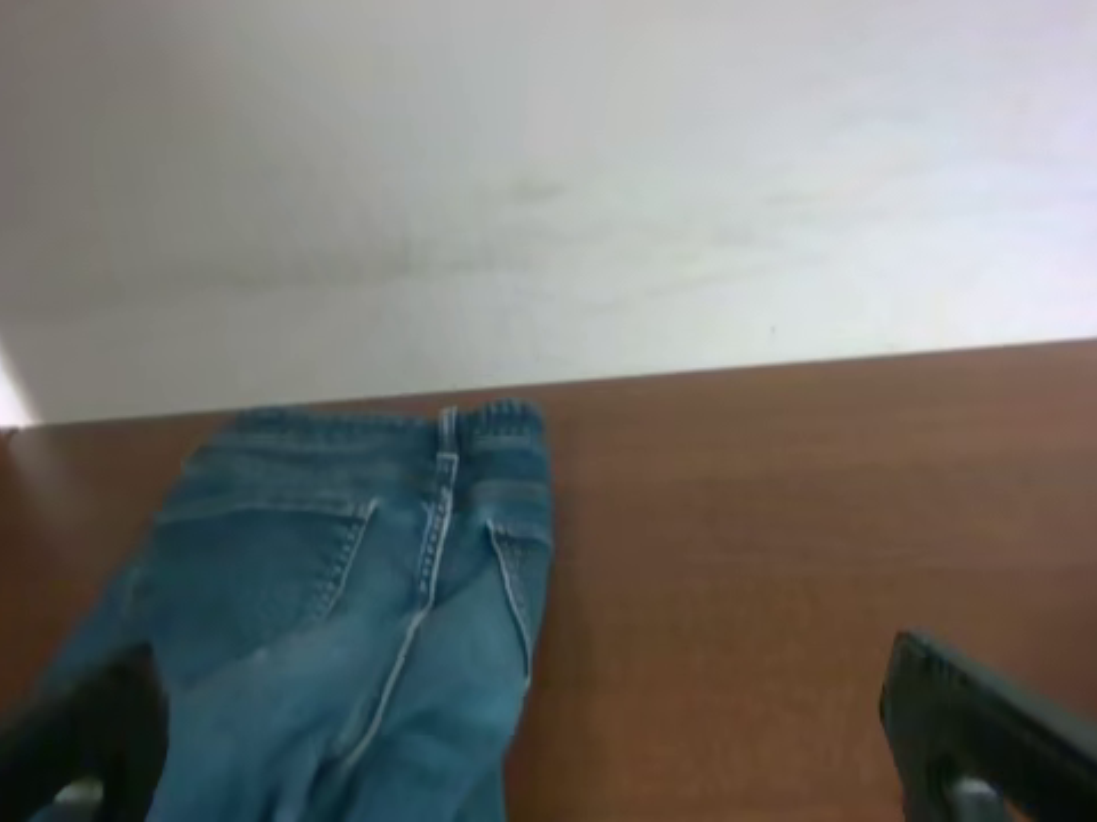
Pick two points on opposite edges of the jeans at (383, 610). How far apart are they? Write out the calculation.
Real span: about 24.7 cm
Edge pixels: (94, 610), (542, 610)
Apparent span = 542 - 94 = 448 px
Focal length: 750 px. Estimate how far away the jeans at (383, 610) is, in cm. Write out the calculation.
Depth = focal length * real span / apparent span = 750 * 24.7 / 448 = 41.4 cm
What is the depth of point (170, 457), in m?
0.629
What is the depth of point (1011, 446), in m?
0.510
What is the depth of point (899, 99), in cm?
52.7
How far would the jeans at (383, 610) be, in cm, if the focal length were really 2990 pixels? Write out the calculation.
Depth = focal length * real span / apparent span = 2990 * 24.7 / 448 = 164.9 cm
